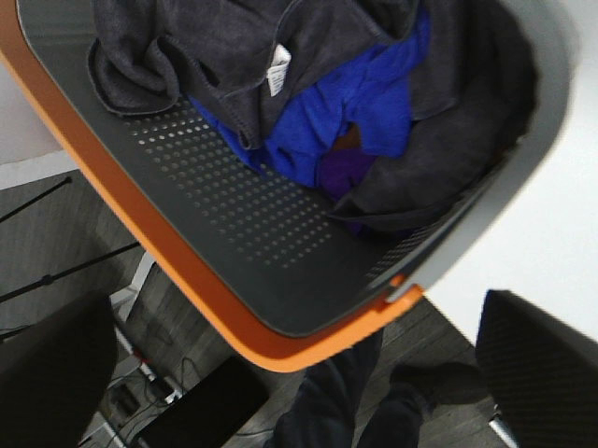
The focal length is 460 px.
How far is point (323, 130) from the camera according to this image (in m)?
0.369

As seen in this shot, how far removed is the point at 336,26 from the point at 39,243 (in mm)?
2506

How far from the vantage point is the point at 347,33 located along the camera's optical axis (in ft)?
1.034

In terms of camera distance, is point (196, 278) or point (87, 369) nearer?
point (87, 369)

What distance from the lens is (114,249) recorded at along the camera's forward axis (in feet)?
6.604

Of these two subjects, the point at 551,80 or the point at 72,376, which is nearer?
the point at 72,376

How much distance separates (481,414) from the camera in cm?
127.0

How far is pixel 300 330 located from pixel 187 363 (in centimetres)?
197.2

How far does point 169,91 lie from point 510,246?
12.24 inches

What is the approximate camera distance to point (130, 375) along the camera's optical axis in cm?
234.3

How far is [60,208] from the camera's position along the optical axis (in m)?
2.156

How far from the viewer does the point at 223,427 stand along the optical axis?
1.648 m

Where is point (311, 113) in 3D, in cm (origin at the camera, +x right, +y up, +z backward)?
(1.2, 7.2, -36.9)

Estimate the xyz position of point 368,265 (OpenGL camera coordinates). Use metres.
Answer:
(0.055, -0.048, -0.357)

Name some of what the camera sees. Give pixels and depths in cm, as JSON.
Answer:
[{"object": "basket", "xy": [234, 204], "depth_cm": 38.1}, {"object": "blue cloth", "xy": [373, 94], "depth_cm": 33.7}]

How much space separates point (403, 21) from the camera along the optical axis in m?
0.288

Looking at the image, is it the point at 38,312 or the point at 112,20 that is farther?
the point at 38,312

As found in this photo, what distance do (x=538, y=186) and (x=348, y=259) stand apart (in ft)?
0.492
